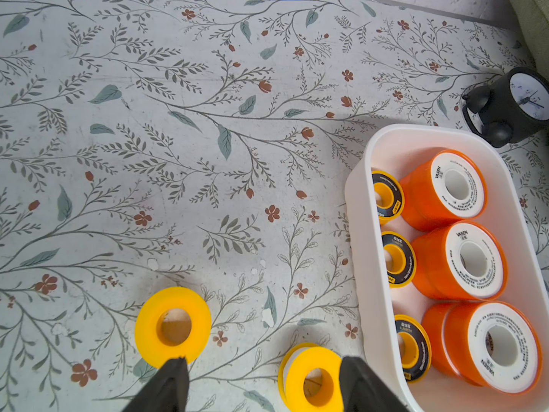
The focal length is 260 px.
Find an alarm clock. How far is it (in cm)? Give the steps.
Pixel: (515, 105)
Endpoints: (496, 79), (525, 137)
Apparent size = √((525 − 496)² + (137 − 79)²) = 65 px
Real size ≈ 8.5 cm
Distance from the camera = focal length × real size ÷ apparent size = 260 × 8.5 ÷ 65 = 34.0 cm
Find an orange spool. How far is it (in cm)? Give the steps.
Pixel: (444, 188)
Endpoints: (431, 159), (451, 223)
Apparent size = √((451 − 431)² + (223 − 159)²) = 67 px
Real size ≈ 6.4 cm
Distance from the camera = focal length × real size ÷ apparent size = 260 × 6.4 ÷ 67 = 24.8 cm
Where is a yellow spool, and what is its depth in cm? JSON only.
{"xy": [157, 350], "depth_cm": 19.8}
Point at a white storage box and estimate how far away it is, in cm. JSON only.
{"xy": [462, 410], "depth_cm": 21.1}
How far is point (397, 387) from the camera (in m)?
0.190
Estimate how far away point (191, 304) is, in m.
0.211
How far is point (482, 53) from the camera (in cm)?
39.1
